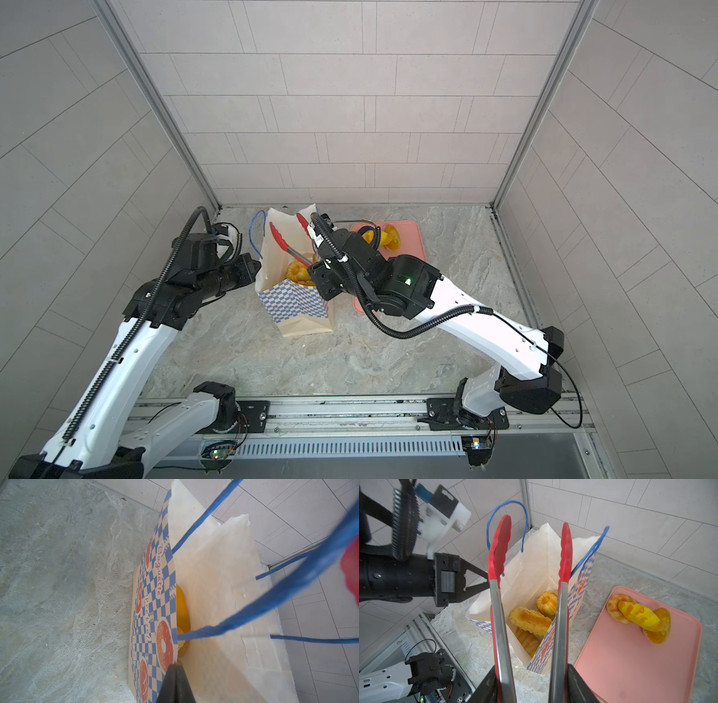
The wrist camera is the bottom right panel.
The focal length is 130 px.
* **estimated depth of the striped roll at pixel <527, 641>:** 39.1 cm
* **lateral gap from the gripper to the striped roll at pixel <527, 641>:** Left by 0.9 cm
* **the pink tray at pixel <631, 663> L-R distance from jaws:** Right by 30.7 cm
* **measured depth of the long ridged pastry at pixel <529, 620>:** 37.1 cm
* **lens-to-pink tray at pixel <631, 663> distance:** 38.3 cm
